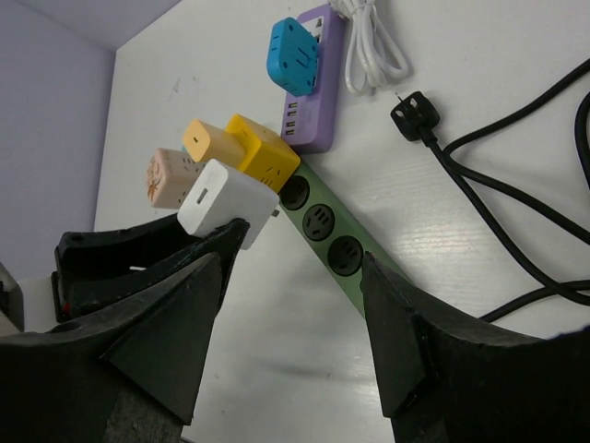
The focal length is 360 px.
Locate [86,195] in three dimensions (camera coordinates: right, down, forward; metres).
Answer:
(-0.437, -0.049, 0.727)

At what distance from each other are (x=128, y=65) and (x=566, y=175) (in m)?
0.791

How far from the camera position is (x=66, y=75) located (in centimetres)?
72.5

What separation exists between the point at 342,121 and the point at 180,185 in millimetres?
201

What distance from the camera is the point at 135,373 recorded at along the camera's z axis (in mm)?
76

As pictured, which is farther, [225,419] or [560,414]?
[225,419]

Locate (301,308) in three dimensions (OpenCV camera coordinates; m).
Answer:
(0.000, 0.094, 0.384)

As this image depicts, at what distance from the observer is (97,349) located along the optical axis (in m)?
0.063

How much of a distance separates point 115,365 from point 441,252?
0.284m

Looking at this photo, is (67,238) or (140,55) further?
(140,55)

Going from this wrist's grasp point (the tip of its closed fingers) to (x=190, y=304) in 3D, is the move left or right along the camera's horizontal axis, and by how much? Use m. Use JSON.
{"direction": "left", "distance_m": 0.029}

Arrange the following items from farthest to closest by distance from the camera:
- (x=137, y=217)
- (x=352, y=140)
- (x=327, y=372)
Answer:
(x=137, y=217) > (x=352, y=140) > (x=327, y=372)

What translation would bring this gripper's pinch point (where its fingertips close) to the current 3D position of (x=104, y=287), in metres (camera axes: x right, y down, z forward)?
(-0.119, 0.024, 0.077)

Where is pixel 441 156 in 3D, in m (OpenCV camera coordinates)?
(0.116, -0.053, 0.301)

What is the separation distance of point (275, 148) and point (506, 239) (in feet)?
0.694

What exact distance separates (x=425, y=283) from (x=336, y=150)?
16.7 cm

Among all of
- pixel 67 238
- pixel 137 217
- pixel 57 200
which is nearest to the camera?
pixel 67 238

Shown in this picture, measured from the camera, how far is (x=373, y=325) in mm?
124

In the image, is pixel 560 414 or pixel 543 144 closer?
pixel 560 414

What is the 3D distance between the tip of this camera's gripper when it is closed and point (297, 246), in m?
0.252

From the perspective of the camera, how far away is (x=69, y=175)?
27.79 inches

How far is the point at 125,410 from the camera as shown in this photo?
73 mm

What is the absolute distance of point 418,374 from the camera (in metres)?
0.076

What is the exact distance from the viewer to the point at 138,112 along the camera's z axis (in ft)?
2.237

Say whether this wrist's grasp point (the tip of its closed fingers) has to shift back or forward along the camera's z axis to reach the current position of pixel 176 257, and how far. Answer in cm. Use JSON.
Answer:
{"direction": "forward", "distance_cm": 10.1}

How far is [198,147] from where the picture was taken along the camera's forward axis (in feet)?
1.039

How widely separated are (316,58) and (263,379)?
0.354 m
